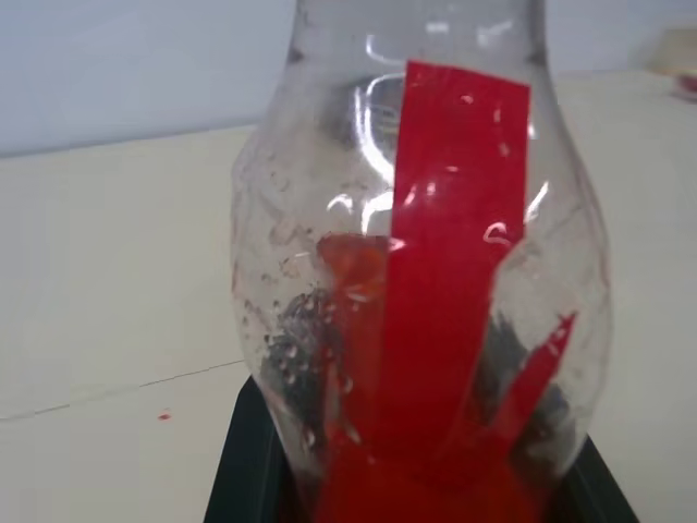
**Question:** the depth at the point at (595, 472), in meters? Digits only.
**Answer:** 0.064

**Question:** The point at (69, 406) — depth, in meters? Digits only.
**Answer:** 0.188

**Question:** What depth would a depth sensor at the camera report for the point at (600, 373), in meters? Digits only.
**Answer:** 0.170

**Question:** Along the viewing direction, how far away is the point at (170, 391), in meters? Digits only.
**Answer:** 0.191

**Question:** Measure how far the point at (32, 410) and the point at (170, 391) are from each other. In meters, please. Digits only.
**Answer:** 0.061

